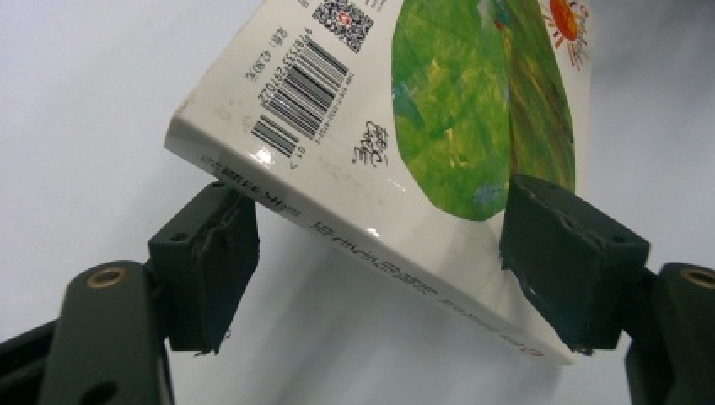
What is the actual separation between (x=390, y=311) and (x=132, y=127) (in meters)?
0.14

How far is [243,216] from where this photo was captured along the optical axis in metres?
0.09

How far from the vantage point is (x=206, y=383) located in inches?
4.81

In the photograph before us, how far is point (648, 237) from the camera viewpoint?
0.15 m

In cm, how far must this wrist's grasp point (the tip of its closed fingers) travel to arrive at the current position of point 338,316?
4.7

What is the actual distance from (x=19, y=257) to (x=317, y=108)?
139mm

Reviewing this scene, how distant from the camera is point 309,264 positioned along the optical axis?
14.0cm

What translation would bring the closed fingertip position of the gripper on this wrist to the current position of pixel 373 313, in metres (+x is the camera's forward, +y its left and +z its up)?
(0.022, 0.004, -0.038)

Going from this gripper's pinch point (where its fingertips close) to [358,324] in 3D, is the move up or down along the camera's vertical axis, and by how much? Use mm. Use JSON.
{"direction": "down", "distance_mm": 42}

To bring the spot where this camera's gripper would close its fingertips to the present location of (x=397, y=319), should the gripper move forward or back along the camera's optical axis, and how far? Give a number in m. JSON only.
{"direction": "forward", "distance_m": 0.021}

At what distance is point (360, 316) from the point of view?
5.22 inches

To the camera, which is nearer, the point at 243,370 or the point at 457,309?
the point at 457,309

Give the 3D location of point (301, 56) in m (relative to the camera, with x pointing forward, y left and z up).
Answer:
(0.084, 0.013, 0.034)

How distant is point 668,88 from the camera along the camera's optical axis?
0.592 feet

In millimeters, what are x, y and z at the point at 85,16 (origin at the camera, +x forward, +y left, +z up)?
(196, 147, 101)

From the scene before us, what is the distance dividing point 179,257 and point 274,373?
0.239ft

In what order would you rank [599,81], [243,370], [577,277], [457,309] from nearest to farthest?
1. [577,277]
2. [457,309]
3. [243,370]
4. [599,81]

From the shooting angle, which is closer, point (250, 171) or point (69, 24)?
point (250, 171)

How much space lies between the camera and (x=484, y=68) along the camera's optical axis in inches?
4.46

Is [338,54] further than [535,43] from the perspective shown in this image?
No

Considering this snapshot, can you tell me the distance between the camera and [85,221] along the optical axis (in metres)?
0.15

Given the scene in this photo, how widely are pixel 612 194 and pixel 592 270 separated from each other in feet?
0.35

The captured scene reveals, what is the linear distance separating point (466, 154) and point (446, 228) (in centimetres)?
2.2

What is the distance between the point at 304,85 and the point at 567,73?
0.446ft

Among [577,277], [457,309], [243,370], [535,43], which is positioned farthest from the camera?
[535,43]

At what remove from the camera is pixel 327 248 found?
14.3 centimetres

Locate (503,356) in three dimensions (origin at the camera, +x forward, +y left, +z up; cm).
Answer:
(12.7, -5.1, -5.4)
